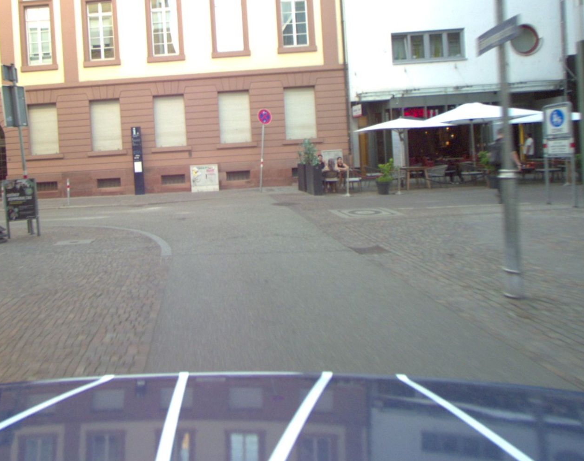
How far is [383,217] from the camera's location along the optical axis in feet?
34.5

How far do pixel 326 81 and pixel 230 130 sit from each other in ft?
14.4

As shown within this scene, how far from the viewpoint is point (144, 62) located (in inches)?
626

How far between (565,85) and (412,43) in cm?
601

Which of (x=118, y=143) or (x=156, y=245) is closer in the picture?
(x=156, y=245)

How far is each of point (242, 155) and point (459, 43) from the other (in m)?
10.2

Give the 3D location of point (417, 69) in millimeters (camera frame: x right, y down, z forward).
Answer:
(4903, -6579, 18263)

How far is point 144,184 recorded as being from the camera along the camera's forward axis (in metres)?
16.5

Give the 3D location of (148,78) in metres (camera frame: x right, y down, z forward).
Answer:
(-5.86, -6.17, 16.03)

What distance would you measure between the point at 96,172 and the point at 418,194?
39.5ft

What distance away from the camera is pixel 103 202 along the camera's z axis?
15357 mm

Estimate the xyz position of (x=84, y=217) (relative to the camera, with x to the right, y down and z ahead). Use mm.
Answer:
(-6376, -300, 12094)

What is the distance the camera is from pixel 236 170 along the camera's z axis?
17.4 m

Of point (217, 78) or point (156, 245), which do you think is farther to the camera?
point (217, 78)

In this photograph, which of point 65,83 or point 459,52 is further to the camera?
point 459,52

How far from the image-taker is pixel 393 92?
59.8 feet

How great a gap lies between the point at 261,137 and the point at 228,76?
2895 millimetres

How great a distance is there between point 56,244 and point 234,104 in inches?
431

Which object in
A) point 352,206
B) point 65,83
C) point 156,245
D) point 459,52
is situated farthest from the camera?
point 459,52

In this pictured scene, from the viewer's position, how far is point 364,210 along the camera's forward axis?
1180cm

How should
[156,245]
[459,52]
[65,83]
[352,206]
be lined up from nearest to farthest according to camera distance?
[156,245] < [352,206] < [65,83] < [459,52]

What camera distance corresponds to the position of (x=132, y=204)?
1480cm

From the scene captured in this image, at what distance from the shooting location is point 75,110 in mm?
15565
